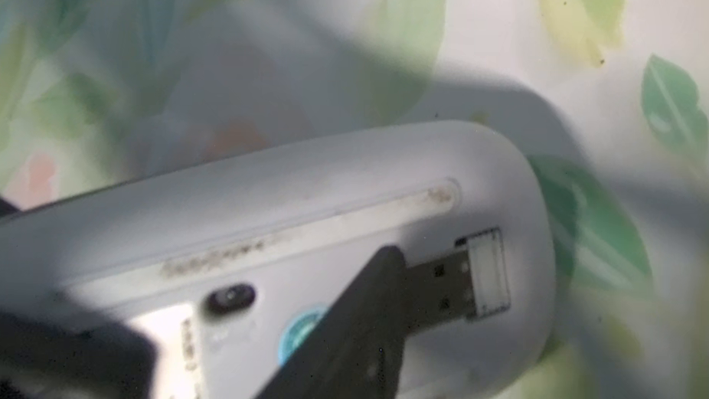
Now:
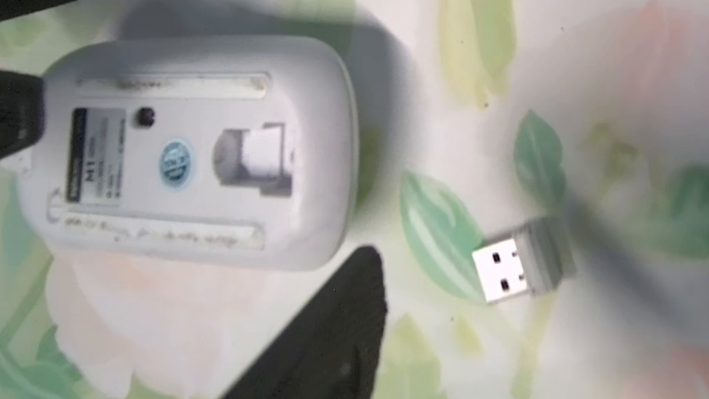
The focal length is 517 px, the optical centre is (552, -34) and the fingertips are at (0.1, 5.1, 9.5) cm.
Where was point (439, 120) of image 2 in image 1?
[552, 90]
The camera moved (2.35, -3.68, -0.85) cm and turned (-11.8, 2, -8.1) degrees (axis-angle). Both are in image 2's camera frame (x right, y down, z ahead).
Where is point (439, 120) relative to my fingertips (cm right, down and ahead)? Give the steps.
Same point in image 1: (552, 90)
Lens distortion: small
Corrected for the turn = (552, 90) rotated by (11.8, -2, 8.1) degrees = (525, -21)
Shift in y = -21 - 120 = -141 px
Pixels from centre = -21 - (-34) = 13 px
Depth = (focal length · move down - pixels from centre · move ahead) / shift = (517 · (-3.68) - 13 · (-0.85)) / (-141) = (-1902.56 - (-11.05)) / (-141) = -1891.51 / (-141) = 13.4 cm
Right of the camera ≈ -2.9 cm
Down from the camera ≈ 3.7 cm
Offset = (right, down, depth) - fingertips = (-2.9, 3.7, 13.4) - (0.1, 5.1, 9.5) = (-3.0, -1.4, 3.9) cm
Between the fingers? no
